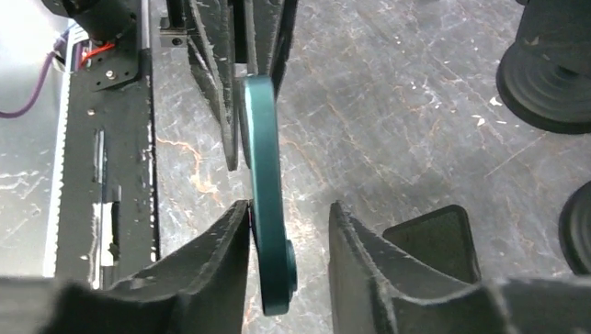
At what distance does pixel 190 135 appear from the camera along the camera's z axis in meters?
0.44

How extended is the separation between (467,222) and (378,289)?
0.543 ft

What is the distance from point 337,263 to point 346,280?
1.5 centimetres

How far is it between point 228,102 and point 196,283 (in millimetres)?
124

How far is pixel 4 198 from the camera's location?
0.47m

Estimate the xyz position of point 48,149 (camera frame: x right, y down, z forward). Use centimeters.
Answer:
(-30.3, -2.2, 48.3)

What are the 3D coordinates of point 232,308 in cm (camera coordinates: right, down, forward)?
(-1.7, 3.8, 10.6)

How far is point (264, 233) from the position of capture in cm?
11.1

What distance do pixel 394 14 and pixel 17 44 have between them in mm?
550

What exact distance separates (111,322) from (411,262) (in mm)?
64

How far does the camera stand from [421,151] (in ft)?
1.22

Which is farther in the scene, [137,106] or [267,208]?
[137,106]

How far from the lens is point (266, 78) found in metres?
0.11

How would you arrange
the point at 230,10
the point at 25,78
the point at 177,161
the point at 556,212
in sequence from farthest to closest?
the point at 25,78 → the point at 177,161 → the point at 556,212 → the point at 230,10

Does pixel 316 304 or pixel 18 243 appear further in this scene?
pixel 18 243

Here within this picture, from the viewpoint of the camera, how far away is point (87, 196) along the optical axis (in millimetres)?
438

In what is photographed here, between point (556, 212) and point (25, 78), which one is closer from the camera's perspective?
point (556, 212)

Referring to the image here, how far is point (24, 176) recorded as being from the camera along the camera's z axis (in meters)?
0.47

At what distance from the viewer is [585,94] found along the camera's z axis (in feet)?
1.11

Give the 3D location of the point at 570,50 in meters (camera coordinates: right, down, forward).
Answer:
(0.180, -0.077, 0.258)

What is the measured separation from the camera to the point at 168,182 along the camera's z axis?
0.42 meters

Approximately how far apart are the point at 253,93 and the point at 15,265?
1.476 feet

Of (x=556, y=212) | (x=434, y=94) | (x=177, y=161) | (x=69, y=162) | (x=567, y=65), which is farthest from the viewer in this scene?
(x=69, y=162)
